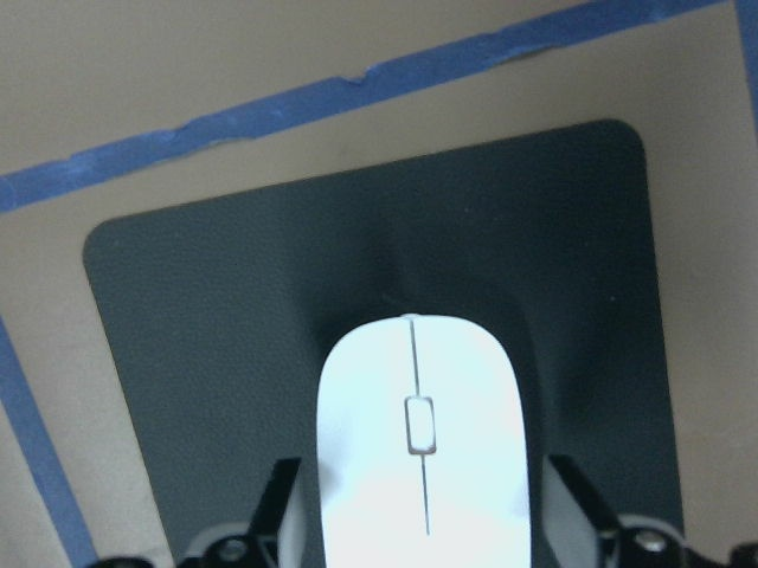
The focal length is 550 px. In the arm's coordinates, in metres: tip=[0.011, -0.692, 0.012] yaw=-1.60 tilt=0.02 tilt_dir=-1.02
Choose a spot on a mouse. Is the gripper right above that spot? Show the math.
Mouse: pixel (421, 462)
Going straight down, the gripper lands at: (421, 482)
Offset right in the image ≈ -0.001 m
Offset up in the image ≈ 0.008 m
Image right, in the arm's axes = (cos(yaw), sin(yaw)) = (cos(-1.60), sin(-1.60)) = (-0.029, -1.000)
Image up, in the arm's axes = (-sin(yaw), cos(yaw)) = (1.000, -0.029)
Move = offset right × image right + offset up × image up = -0.001 × (-0.029, -1.000) + 0.008 × (1.000, -0.029) = (0.008, 0.001) m
Target = tip + move = (0.011, -0.692) + (0.008, 0.001) = (0.019, -0.691) m
Length of the move = √(0.008² + 0.001²) = 0.008 m
Lined up (within 0.02 m)? 0.008 < 0.02, so yes
